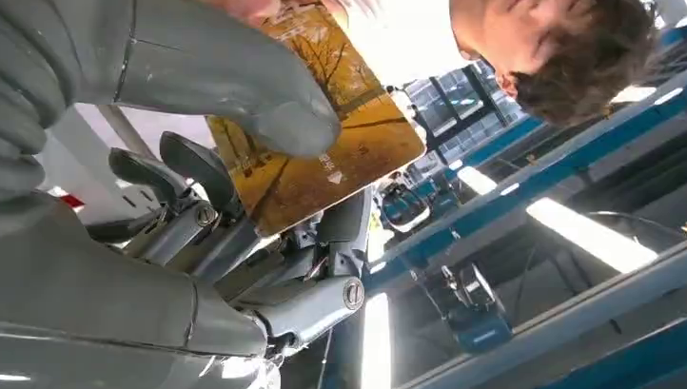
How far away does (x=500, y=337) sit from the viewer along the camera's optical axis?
200.0 cm

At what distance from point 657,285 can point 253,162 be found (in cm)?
247.4

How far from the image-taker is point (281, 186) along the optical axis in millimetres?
122

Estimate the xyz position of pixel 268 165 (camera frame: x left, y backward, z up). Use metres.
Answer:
(0.023, -0.124, 0.009)

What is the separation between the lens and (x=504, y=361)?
2.11 meters

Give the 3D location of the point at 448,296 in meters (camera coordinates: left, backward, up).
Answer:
(-0.530, -2.100, -0.516)

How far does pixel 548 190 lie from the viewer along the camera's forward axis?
3383 millimetres

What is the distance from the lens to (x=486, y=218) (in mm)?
3422

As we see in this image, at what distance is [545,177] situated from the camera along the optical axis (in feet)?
10.92

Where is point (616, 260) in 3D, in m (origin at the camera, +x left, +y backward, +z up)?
(-1.469, -2.259, -0.355)

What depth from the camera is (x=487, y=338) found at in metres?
2.00

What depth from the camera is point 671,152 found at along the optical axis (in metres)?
3.01

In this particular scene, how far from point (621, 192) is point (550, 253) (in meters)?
0.67

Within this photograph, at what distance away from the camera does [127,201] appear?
121.3 cm
